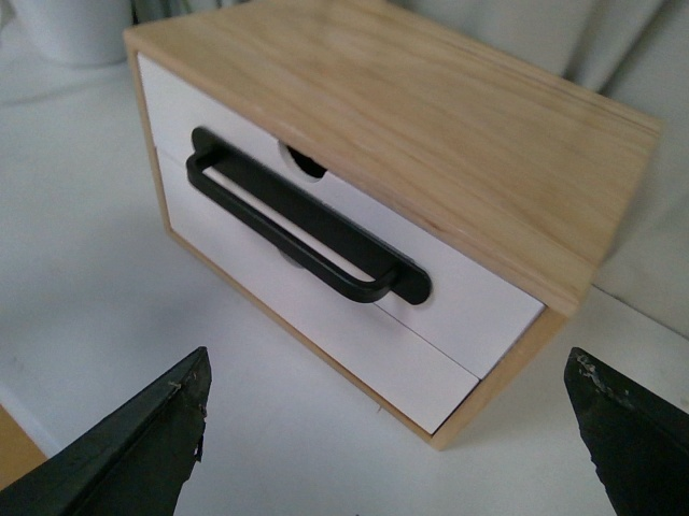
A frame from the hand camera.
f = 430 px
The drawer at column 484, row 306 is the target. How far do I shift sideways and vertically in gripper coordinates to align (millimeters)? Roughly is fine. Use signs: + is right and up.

69, -69

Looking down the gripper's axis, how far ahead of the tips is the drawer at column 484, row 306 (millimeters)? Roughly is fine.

116

